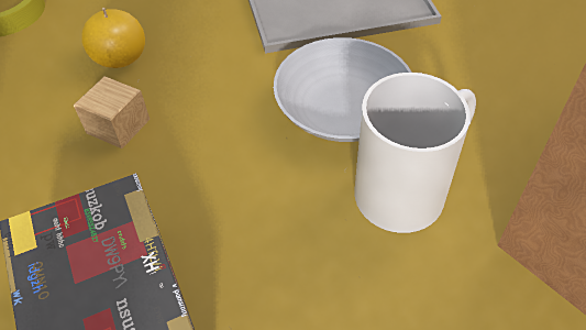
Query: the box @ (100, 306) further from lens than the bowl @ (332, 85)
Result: no
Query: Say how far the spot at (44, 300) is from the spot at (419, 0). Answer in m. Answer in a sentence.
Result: My estimate is 0.508 meters.
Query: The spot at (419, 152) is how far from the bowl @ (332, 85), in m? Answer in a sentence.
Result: I get 0.208 meters.
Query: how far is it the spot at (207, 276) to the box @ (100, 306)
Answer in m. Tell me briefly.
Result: roughly 0.106 meters
